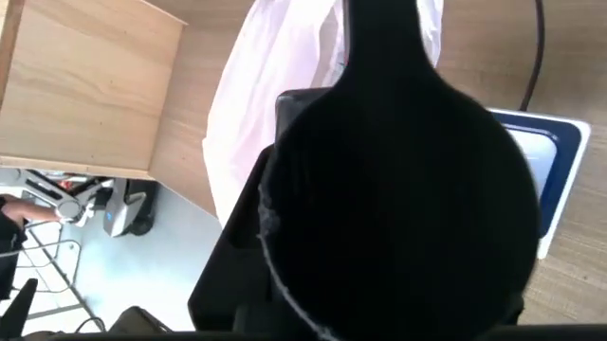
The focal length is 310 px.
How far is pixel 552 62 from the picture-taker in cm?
29.6

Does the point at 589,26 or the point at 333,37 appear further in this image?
the point at 333,37

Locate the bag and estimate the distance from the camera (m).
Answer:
(275, 85), 0.388 m

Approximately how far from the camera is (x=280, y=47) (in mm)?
379

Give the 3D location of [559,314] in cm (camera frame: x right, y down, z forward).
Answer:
(21.7, 12.6, 26.2)

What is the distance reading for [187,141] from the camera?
0.599 m

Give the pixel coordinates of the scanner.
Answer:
[561, 175]

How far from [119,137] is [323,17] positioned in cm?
46.8

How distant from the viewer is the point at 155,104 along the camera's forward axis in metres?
0.650

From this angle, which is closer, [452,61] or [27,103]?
[452,61]

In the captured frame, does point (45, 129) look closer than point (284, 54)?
No

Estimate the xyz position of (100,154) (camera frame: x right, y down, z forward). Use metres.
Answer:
(-0.397, -0.025, 0.599)

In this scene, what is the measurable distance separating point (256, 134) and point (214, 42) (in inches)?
11.89

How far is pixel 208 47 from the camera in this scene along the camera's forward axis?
607 millimetres

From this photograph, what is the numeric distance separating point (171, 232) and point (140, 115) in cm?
132.7

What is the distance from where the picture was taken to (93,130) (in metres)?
0.580

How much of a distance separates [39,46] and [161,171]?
28.0 centimetres

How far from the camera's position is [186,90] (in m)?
0.627

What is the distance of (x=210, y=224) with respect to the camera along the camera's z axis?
160.7 cm
